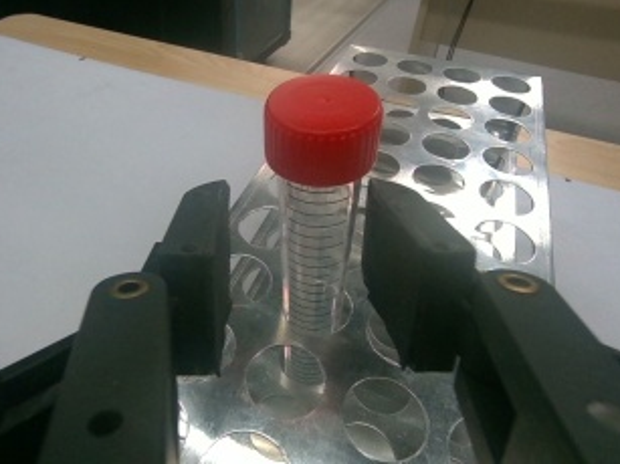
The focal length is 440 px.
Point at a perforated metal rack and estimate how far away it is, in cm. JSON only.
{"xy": [368, 412], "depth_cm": 9.9}
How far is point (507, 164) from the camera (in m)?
0.170
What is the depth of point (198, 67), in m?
0.436
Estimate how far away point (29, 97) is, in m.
0.346
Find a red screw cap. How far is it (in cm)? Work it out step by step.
Pixel: (324, 107)
Edge pixels: (265, 130), (380, 130)
Size in the image = 380 - 265 = 115 px
Physical size ≈ 1.7 cm
Depth = focal length × physical size / size in the image = 440 × 1.7 / 115 = 6.5 cm
